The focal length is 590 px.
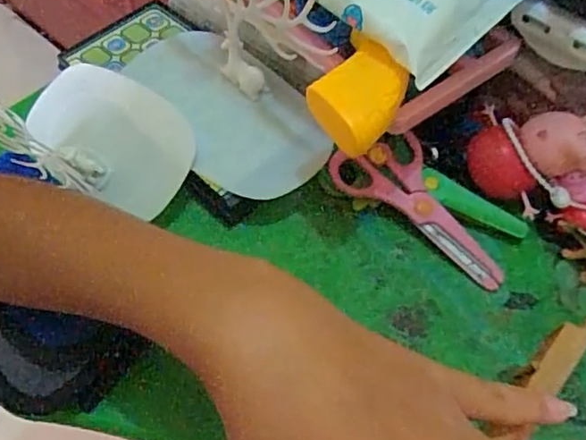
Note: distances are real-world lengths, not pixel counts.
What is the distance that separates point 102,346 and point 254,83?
0.201 meters

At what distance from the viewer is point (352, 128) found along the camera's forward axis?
304 mm

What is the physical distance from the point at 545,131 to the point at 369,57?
0.381 feet

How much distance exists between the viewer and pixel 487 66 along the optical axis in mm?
350

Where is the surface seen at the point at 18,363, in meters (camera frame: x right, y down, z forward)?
(-0.145, 0.075, 0.303)

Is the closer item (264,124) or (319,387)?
(319,387)

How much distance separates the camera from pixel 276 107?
15.91 inches

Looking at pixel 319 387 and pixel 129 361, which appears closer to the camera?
pixel 319 387

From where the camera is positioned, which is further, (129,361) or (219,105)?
(219,105)

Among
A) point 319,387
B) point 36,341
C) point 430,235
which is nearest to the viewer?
point 319,387

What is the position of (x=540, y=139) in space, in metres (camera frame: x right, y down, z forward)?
(0.143, -0.048, 0.355)

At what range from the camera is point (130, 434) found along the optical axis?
12.52 inches

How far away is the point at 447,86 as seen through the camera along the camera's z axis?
344 mm

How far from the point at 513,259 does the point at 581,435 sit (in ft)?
0.324

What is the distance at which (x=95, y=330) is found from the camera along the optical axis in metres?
0.301

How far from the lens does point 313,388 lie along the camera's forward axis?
0.186 meters

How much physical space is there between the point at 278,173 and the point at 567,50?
0.176 m

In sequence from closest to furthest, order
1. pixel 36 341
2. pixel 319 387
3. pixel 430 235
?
pixel 319 387 < pixel 36 341 < pixel 430 235

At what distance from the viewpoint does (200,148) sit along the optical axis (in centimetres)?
38.2

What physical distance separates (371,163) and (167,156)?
0.433ft

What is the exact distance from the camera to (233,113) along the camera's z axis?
0.400 m

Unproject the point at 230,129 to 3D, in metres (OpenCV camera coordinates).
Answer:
(-0.042, -0.061, 0.392)
